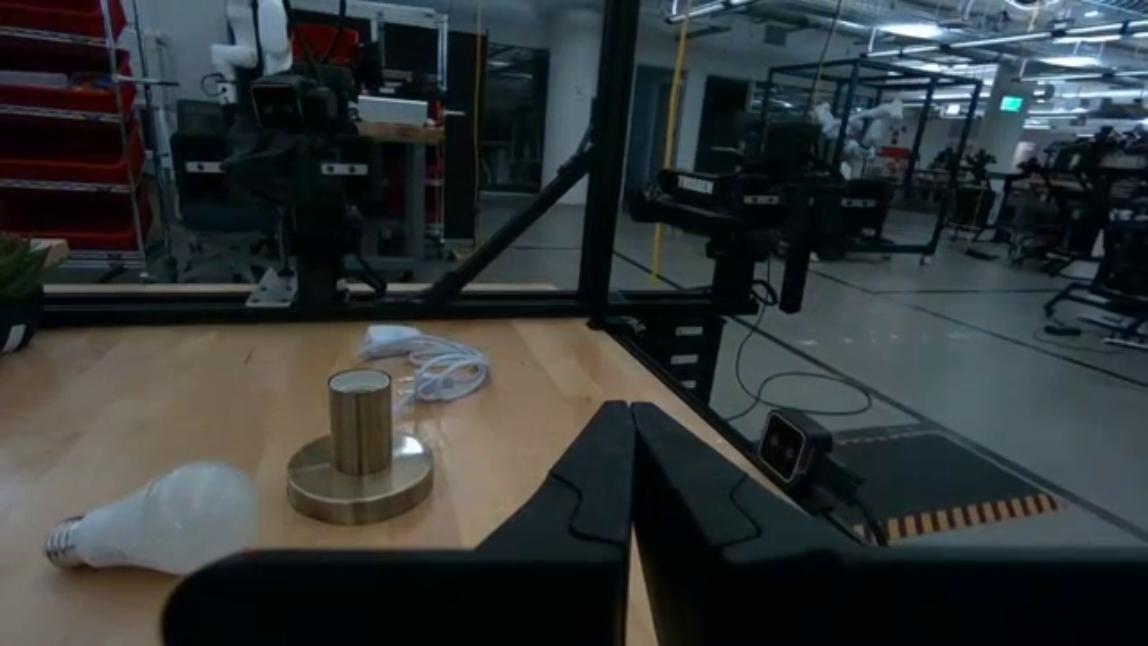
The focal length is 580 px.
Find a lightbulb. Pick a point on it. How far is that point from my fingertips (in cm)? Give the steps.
Where the fingertips would meet: at (632, 431), depth ≈ 11.0 cm
Lightbulb: at (185, 521), depth ≈ 29.5 cm
Forward = object depth - fingertip depth = 29.5 - 11.0 = 18.5 cm
Right of the fingertips ≈ -21.2 cm
Down from the fingertips ≈ 7.9 cm
Straight-line distance = sqrt(forward^2 + right^2 + down^2) = sqrt(18.5^2 + (-21.2)^2 + 7.9^2) = 29.2 cm
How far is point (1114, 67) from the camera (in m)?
4.570
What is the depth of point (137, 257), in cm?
281.5
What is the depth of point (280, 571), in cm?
3.5
